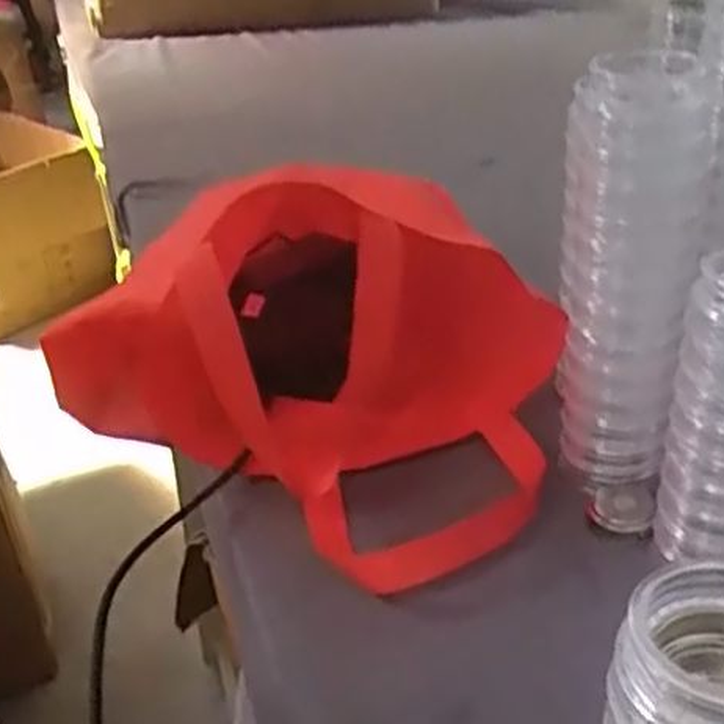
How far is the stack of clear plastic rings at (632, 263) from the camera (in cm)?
56.1
